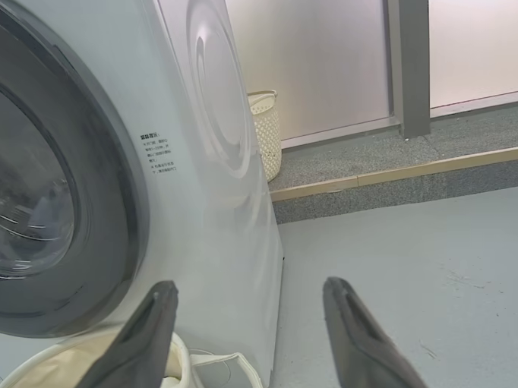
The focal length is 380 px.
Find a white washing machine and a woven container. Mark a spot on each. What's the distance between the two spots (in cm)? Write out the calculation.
White washing machine: pixel (11, 123), depth: about 45.8 cm
Woven container: pixel (260, 99), depth: about 114.8 cm
Difference in the image plane: about 43.6 cm
Depth difference = 114.8 - 45.8 = 69.0 cm
Straight-line distance = sqrt(difference in the image plane^2 + depth difference^2) = sqrt(43.6^2 + 69.0^2) = 81.6 cm
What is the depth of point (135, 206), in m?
0.451
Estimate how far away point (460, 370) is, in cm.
63.4
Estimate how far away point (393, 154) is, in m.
1.209
